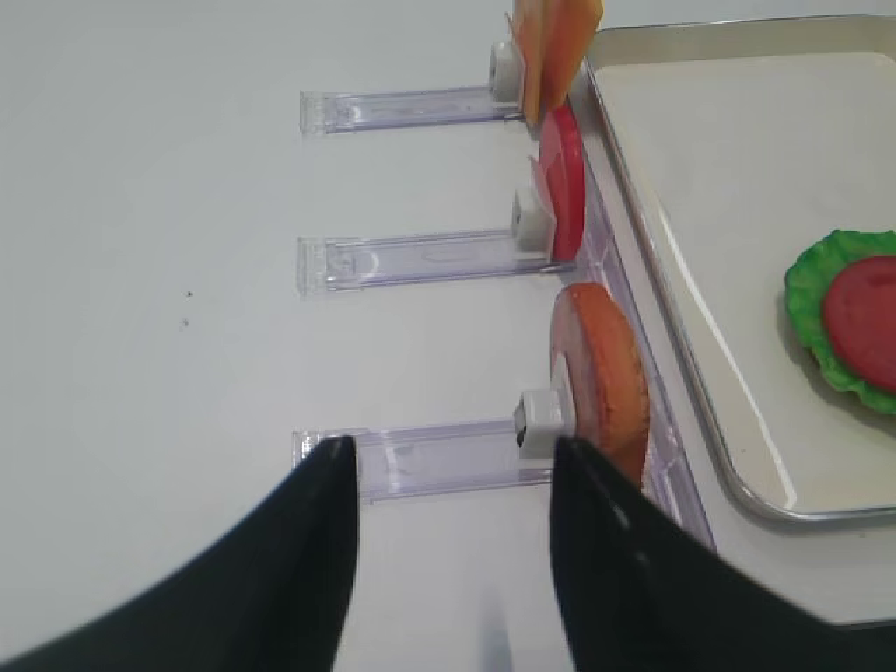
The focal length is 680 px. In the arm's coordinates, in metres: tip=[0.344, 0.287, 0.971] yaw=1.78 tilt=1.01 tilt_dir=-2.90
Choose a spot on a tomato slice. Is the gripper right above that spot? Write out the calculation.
Tomato slice: pixel (563, 184)
Where the gripper would land: (470, 661)
Gap right in the picture ≈ 0.053 m
Gap up in the picture ≈ 0.206 m
Picture right, in the arm's axes = (cos(yaw), sin(yaw)) = (cos(1.78), sin(1.78)) = (-0.208, 0.978)
Picture up, in the arm's axes = (-sin(yaw), cos(yaw)) = (-0.978, -0.208)
Move = gap right * picture right + gap up * picture up = 0.053 * (-0.208, 0.978) + 0.206 * (-0.978, -0.208) = (-0.212, 0.009) m
Goal = tip + move = (0.344, 0.287) + (-0.212, 0.009) = (0.132, 0.296) m
Length of the move = sqrt((-0.212)^2 + 0.009^2) = 0.212 m
Lined up (within 0.02 m)? 0.212 >= 0.02, so no
